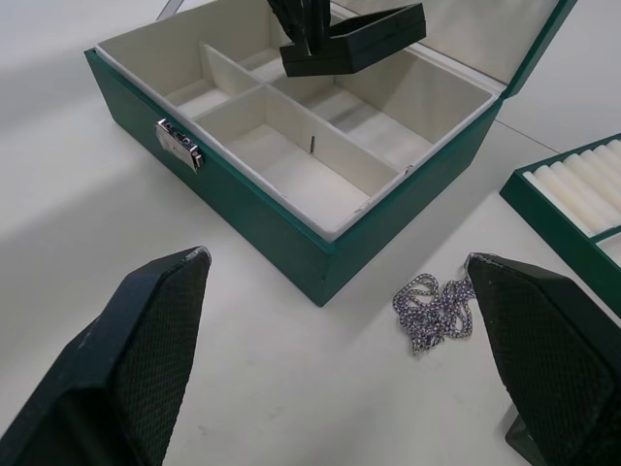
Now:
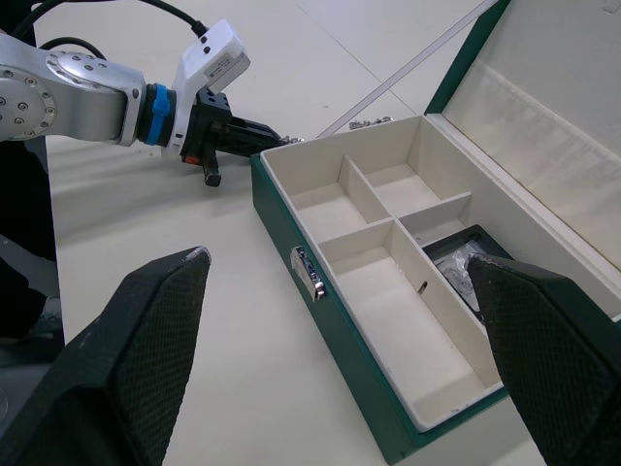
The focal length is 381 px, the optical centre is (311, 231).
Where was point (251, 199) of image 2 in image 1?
[111, 115]
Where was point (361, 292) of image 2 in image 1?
[253, 168]
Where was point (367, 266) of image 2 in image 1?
[253, 144]
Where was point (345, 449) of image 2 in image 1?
[274, 306]
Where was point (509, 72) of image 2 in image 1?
out of view
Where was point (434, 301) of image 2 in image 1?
[326, 154]
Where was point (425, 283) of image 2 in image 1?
[313, 138]
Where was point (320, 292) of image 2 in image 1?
[198, 156]
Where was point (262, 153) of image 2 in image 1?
[97, 45]
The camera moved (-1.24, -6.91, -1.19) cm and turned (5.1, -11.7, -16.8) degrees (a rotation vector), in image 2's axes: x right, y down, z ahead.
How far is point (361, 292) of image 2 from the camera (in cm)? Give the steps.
Same point in image 1: (253, 168)
Lens distortion: small
With the camera's turn undone = (253, 168) rotated by (-5.1, 11.7, 16.8) degrees = (346, 200)
Parallax in y = 200 − 292 = -92 px
Pixels from centre = 200 − 231 = -31 px
Depth = (focal length × move down − pixels from centre × move ahead) ÷ parallax = (381 × (-6.91) − (-31) × (-1.19)) ÷ (-92) = (-2632.71 − 36.89) ÷ (-92) = -2669.6 ÷ (-92) = 29.0 cm
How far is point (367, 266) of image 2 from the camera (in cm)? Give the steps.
Same point in image 1: (253, 144)
Lens distortion: small
With the camera's turn undone = (253, 144) rotated by (-5.1, 11.7, 16.8) degrees = (353, 177)
Parallax in y = 177 − 266 = -89 px
Pixels from centre = 177 − 231 = -54 px
Depth = (focal length × move down − pixels from centre × move ahead) ÷ parallax = (381 × (-6.91) − (-54) × (-1.19)) ÷ (-89) = (-2632.71 − 64.26) ÷ (-89) = -2696.97 ÷ (-89) = 30.3 cm
